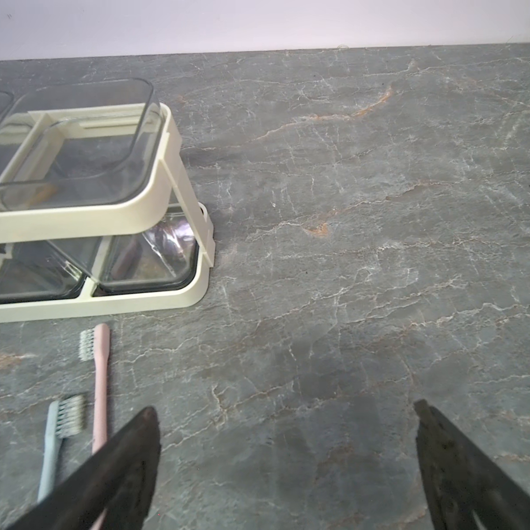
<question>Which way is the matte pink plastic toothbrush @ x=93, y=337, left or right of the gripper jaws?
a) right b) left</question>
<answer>b) left</answer>
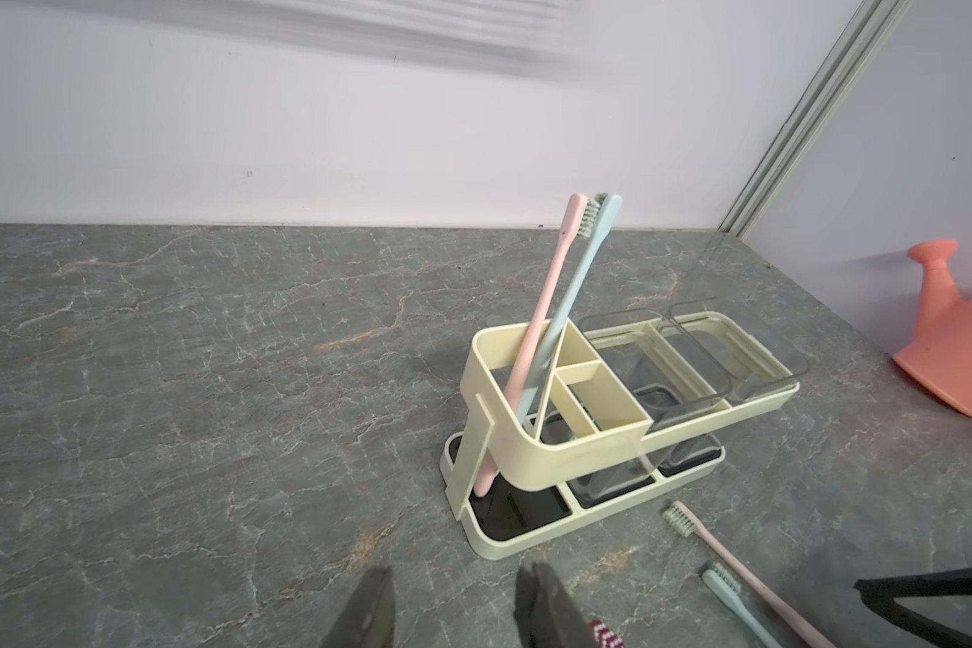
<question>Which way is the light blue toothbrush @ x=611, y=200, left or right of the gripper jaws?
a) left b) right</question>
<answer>b) right</answer>
